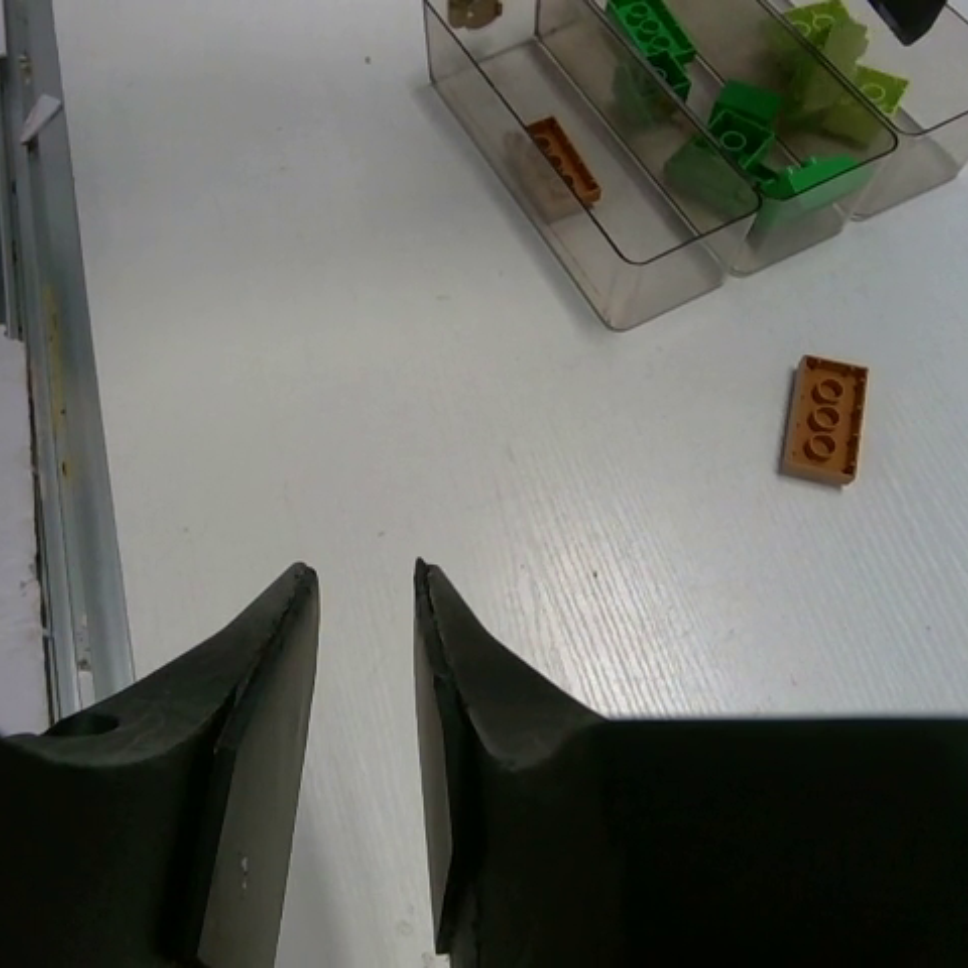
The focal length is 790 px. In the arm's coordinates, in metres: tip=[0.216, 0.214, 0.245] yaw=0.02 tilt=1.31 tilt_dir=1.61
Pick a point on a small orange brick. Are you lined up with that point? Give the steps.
Small orange brick: at (825, 422)
Spot straight below the gripper: (418, 738)
Offset right in the picture ≈ 0.206 m
Offset up in the picture ≈ 0.150 m
Picture right, in the arm's axes = (cos(yaw), sin(yaw)) = (cos(0.02), sin(0.02)) = (1.000, 0.020)
Picture up, in the arm's axes = (-sin(yaw), cos(yaw)) = (-0.020, 1.000)
Move = offset right * picture right + offset up * picture up = 0.206 * (1.000, 0.020) + 0.150 * (-0.020, 1.000) = (0.203, 0.154) m
Goal = tip + move = (0.216, 0.214) + (0.203, 0.154) = (0.419, 0.368) m
Length of the move = sqrt(0.203^2 + 0.154^2) = 0.255 m
Lined up (within 0.02 m)? 0.255 >= 0.02, so no
